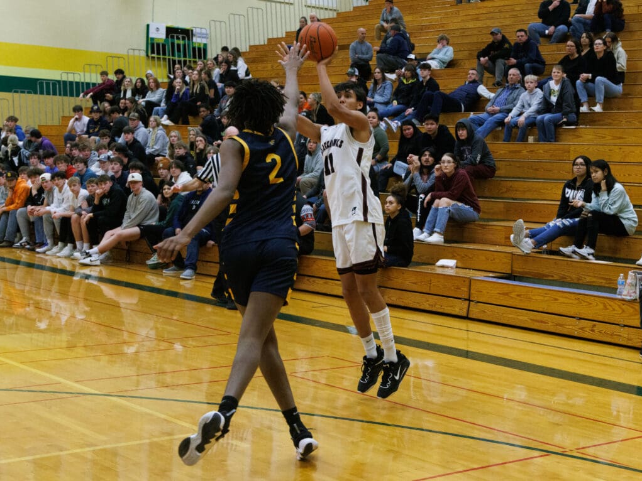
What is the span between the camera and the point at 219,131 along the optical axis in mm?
13774

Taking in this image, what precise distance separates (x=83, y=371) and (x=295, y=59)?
2.65m

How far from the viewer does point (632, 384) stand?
5.46 metres

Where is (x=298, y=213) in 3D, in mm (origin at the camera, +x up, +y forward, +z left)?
(299, 8938, 253)

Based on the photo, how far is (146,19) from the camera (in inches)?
794

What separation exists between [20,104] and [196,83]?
524cm

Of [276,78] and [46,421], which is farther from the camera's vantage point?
[276,78]

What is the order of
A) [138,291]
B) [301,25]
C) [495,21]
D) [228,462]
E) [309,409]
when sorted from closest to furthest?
1. [228,462]
2. [309,409]
3. [138,291]
4. [495,21]
5. [301,25]

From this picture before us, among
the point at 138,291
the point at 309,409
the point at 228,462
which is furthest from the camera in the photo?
the point at 138,291

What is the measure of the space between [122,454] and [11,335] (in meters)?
3.28

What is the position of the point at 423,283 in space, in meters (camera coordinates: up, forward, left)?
(-0.44, 8.13, -1.04)

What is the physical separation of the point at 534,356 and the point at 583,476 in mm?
2640

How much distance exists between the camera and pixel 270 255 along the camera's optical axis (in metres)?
3.48

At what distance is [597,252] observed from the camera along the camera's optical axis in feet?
26.8

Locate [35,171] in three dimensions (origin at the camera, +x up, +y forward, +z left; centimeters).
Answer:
(115, 1340, 479)

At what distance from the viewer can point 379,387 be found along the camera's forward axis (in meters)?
5.06

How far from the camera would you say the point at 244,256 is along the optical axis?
3.49 metres

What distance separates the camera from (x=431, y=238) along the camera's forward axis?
8.98m

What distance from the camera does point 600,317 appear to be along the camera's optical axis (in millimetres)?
6839

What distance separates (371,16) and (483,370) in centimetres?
1389

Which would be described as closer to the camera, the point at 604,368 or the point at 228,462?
the point at 228,462

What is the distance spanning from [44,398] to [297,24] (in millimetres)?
18165

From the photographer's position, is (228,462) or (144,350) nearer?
(228,462)
